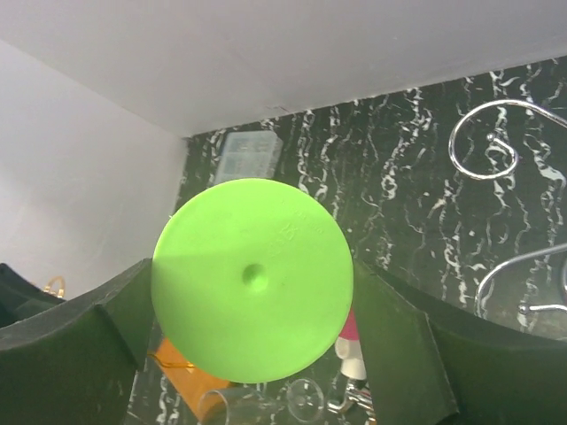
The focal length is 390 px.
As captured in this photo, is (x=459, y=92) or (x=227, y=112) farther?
(x=227, y=112)

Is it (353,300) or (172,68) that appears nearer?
(353,300)

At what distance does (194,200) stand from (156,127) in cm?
95.0

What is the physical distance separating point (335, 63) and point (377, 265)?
344 millimetres

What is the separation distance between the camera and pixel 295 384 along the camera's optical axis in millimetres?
639

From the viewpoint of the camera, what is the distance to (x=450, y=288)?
548 millimetres

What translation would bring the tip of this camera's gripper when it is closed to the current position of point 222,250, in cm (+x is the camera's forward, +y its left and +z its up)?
(-0.9, 1.2, 0.7)

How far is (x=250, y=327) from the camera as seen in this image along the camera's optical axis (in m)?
0.138

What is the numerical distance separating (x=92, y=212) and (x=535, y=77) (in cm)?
88.2

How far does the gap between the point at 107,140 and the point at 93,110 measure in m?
0.074

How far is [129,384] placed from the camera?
10.8cm

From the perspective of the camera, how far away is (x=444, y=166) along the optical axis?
0.606 metres

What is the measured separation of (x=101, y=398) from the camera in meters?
0.088

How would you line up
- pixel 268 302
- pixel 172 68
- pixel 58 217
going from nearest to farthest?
1. pixel 268 302
2. pixel 172 68
3. pixel 58 217

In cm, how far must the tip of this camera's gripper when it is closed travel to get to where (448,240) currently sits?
49.0

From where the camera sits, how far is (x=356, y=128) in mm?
720

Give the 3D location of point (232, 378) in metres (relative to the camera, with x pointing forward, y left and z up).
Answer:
(0.135, 0.018, -0.059)

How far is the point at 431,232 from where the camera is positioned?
587 mm

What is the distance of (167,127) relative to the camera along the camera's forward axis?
39.86 inches

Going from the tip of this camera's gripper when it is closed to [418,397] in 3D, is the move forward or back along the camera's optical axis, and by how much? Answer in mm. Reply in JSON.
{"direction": "back", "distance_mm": 62}

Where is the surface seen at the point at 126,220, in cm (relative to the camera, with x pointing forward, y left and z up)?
(93.8, 39.5, -1.9)

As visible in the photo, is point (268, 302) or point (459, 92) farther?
point (459, 92)

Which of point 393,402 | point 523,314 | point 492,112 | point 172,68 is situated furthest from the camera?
point 172,68

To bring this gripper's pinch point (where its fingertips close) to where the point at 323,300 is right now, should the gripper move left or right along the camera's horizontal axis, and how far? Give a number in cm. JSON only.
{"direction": "right", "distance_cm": 2.5}

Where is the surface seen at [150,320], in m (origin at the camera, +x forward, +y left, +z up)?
(0.127, 0.045, -0.036)

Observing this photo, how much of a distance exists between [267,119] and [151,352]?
58.8 centimetres

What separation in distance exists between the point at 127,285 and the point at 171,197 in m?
0.953
